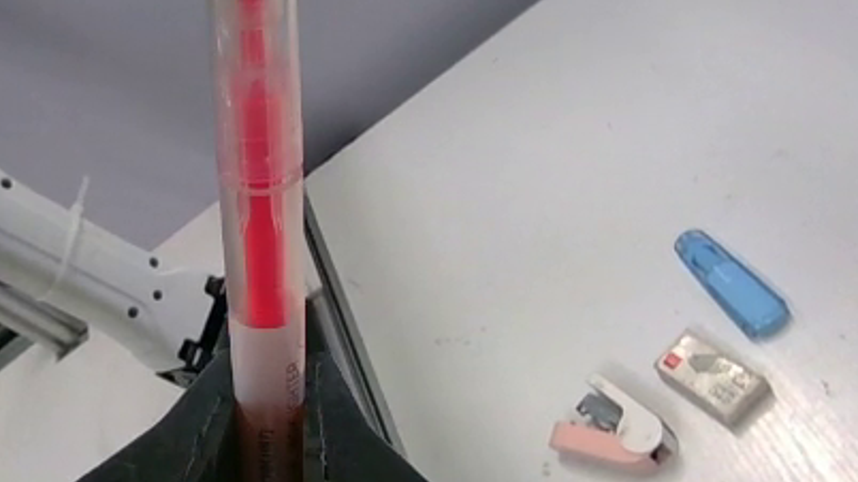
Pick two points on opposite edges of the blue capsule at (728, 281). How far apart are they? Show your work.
True span ~ 8.4 cm
Edges: (682, 235), (777, 330)
Span in the image = sqrt((777 - 682)**2 + (330 - 235)**2) = 134 px
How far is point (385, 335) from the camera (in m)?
0.654
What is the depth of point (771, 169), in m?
0.530
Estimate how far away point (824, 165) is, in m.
0.509
